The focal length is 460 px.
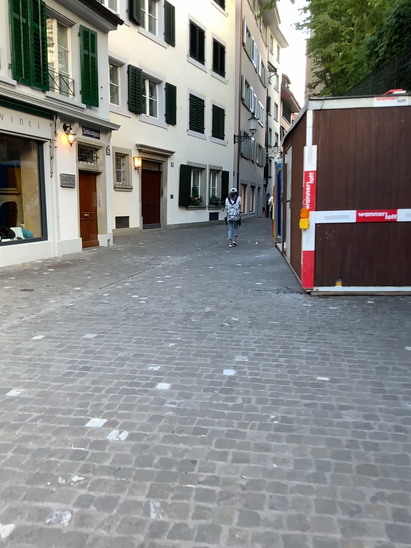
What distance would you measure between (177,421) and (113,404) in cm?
48

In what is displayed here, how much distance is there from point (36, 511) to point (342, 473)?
1341mm

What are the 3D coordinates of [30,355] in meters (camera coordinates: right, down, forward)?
(-1.45, 0.72, 3.78)

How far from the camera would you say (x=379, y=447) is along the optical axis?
2295 mm

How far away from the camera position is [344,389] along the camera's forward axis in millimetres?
2973

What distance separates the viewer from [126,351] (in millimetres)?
3857

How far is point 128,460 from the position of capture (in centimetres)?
223

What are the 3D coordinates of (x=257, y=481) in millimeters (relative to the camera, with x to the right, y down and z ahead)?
(234, 956, 2037)

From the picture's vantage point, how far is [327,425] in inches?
99.1

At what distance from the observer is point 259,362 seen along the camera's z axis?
11.6 feet

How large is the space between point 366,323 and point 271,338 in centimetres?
107

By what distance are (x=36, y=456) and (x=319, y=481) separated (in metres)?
1.38

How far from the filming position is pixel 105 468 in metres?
2.16

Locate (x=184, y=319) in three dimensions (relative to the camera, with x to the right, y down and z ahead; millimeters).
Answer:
(-217, 540, 4824)

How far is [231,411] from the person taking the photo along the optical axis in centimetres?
273

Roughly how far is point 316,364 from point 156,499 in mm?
1852

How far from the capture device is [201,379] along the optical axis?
3.23 meters
